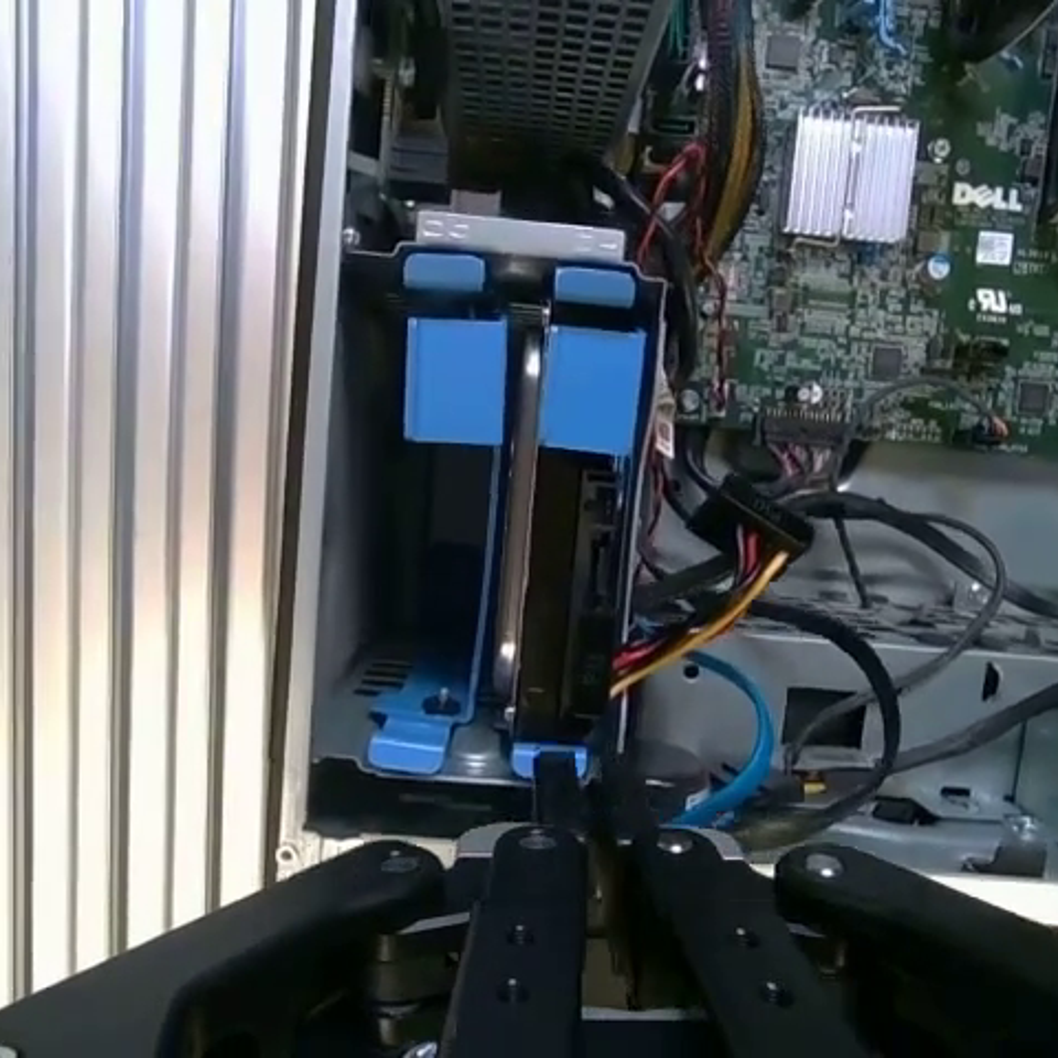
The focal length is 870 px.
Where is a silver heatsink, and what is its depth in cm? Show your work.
Position in the image: (854, 155)
Opposite edges: (844, 238), (858, 111)
Span in the image = √((858 − 844)² + (238 − 111)²) = 128 px
True span ≈ 4.5 cm
Depth = focal length × true span / span in the image = 870 × 4.5 / 128 = 30.6 cm
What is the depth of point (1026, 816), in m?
0.248
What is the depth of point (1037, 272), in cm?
32.3
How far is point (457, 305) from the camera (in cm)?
18.6
